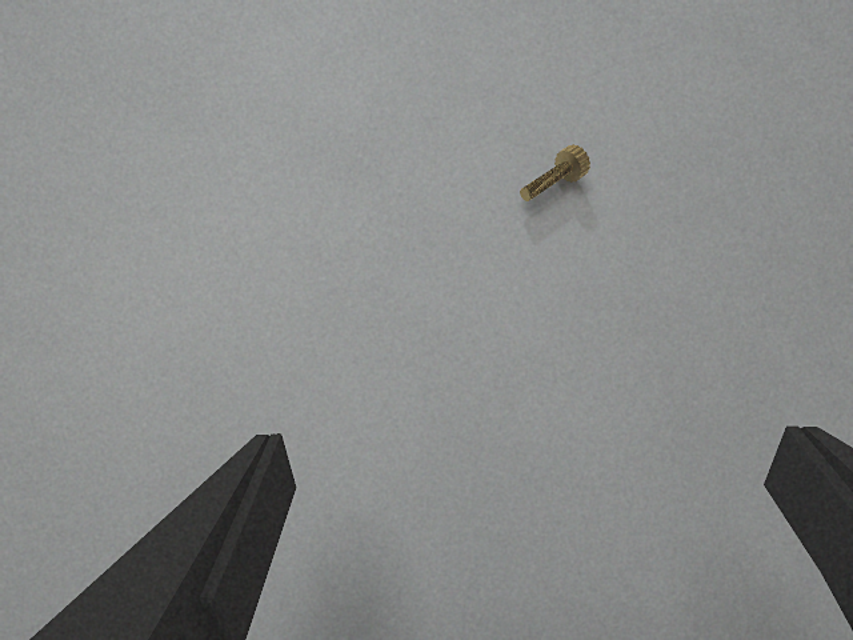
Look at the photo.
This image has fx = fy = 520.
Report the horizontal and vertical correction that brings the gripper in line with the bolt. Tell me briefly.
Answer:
That's 2.5 cm right and 2.4 cm up.
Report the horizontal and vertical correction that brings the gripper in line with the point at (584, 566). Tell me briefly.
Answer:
That's 2.4 cm right and 5.8 cm down.
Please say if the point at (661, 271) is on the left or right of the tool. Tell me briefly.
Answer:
I'd say right.
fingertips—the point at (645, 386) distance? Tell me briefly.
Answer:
The point at (645, 386) is 8.4 cm away.
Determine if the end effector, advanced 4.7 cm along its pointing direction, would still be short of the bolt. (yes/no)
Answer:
Yes.
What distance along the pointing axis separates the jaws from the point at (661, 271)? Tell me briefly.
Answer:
It's 9.6 cm.
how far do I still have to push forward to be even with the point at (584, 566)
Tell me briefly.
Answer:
I'd say 1.8 cm.
